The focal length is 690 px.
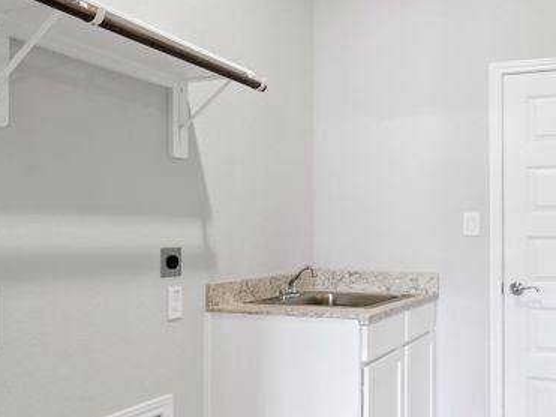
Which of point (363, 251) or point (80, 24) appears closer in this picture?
point (80, 24)

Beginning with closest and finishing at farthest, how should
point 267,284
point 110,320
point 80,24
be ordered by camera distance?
point 80,24 < point 110,320 < point 267,284

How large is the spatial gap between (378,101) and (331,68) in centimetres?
33

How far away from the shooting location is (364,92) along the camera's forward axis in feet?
12.1

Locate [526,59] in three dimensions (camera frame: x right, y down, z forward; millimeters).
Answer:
(1240, -738, 3316)

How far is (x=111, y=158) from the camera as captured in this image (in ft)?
7.67

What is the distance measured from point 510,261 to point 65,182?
2.16 m

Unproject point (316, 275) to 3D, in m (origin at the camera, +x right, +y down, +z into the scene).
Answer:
(0.22, 0.36, 3.68)

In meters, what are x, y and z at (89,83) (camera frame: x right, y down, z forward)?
(-0.58, -0.39, 2.25)

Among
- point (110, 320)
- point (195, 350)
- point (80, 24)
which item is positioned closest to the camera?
point (80, 24)

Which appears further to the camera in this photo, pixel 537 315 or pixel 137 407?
pixel 537 315

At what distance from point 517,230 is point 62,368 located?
7.26ft

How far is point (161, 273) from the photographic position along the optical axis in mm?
2558

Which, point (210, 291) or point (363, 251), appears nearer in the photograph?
point (210, 291)

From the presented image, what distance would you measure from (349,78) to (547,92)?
3.42 ft

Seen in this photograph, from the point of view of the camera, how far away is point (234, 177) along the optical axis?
3023 mm

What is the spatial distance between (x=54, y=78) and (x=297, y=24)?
1.80 m

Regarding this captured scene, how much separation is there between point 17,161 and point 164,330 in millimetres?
860

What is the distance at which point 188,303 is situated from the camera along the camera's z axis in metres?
2.70

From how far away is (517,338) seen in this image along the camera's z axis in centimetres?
329

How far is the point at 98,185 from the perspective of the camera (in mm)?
2284

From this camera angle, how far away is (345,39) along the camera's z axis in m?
3.75

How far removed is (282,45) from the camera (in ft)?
11.5
